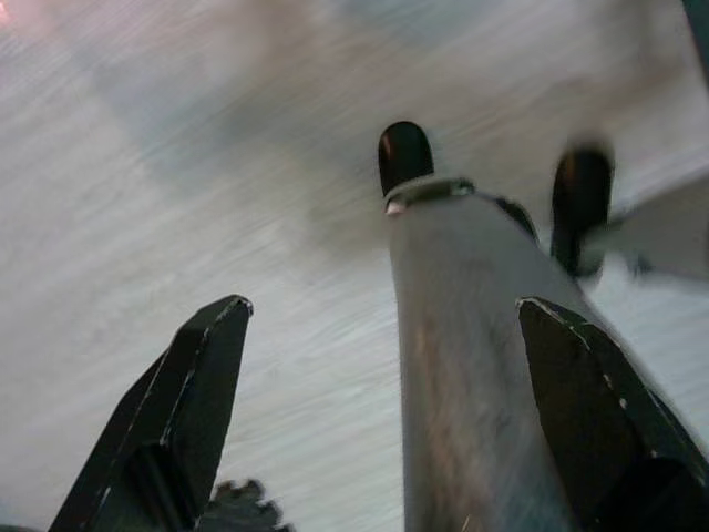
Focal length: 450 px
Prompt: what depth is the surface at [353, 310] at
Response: Approx. 25.4 inches.

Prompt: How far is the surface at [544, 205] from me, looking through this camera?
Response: Approx. 23.0 inches.

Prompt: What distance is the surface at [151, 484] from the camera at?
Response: Approx. 2.7 inches.

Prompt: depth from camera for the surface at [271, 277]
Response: Approx. 24.9 inches.

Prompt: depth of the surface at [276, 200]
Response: Approx. 23.8 inches.

